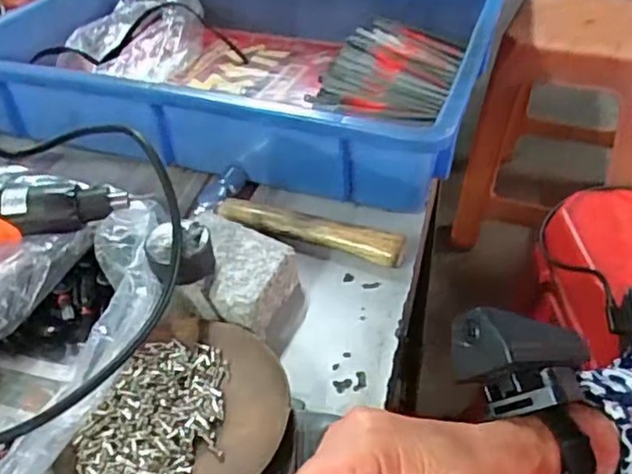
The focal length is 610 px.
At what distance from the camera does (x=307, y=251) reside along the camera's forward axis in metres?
0.413

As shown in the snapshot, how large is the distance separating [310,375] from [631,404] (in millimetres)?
163

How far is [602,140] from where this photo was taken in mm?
1487

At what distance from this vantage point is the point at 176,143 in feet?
1.547

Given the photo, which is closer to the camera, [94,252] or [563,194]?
[94,252]

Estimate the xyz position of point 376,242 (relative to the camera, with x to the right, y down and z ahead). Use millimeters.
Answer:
(39, 4, 398)

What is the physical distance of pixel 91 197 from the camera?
380mm

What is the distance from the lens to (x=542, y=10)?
1.117 meters

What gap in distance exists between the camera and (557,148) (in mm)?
1468

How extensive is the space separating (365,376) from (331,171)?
160 millimetres

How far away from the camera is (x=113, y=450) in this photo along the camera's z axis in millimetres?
291

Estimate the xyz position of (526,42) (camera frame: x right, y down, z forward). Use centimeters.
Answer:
(36.9, -34.2, 107.1)

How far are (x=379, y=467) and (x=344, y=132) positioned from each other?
231 mm

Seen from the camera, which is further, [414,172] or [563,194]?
[563,194]

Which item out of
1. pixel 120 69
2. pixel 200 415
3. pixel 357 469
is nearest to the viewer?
pixel 357 469

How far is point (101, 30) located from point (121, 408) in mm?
446

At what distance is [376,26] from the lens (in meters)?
0.607

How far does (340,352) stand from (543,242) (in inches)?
16.59

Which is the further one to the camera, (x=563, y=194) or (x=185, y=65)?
(x=563, y=194)

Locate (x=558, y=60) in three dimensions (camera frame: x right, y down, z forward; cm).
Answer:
(41.4, -30.2, 104.2)

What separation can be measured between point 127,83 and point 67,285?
0.526ft

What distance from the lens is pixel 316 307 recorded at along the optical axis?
0.377 meters

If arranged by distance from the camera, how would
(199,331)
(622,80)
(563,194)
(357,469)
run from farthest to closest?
(563,194) > (622,80) > (199,331) > (357,469)
